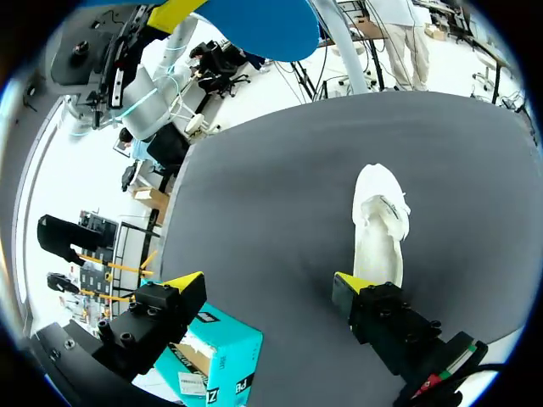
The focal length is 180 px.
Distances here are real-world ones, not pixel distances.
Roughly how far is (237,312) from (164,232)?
0.574m

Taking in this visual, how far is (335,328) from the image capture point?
10.74 inches

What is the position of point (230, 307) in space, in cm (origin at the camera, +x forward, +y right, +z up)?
(41.8, -10.6, -26.6)

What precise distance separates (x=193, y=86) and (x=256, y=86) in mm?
1462

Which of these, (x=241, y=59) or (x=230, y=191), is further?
(x=241, y=59)

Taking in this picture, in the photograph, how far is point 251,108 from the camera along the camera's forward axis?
85.15 inches

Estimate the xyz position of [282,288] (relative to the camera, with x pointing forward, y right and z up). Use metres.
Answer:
(0.364, 0.028, -0.177)

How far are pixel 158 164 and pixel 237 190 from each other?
5.944 feet

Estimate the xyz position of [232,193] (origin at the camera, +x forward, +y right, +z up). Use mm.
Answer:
(553, -119, 44)

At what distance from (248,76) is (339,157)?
339.1 centimetres

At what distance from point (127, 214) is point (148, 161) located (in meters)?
1.011

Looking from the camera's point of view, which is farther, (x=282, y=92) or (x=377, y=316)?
(x=282, y=92)

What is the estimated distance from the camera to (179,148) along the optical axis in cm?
168.0

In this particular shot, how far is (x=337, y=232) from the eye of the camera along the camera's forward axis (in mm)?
343

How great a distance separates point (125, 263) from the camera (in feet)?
7.089

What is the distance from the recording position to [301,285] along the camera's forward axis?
345 mm

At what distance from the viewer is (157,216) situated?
2.361 meters

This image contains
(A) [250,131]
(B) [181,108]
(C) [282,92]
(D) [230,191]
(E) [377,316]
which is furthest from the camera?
(B) [181,108]

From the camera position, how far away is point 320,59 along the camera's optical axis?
5.932 feet

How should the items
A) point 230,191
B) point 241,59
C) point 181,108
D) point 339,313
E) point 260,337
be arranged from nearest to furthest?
point 339,313, point 260,337, point 230,191, point 181,108, point 241,59

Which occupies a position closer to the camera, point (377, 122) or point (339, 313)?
point (339, 313)

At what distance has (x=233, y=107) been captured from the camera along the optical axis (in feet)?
8.126

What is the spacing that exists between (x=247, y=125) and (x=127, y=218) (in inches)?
110.24
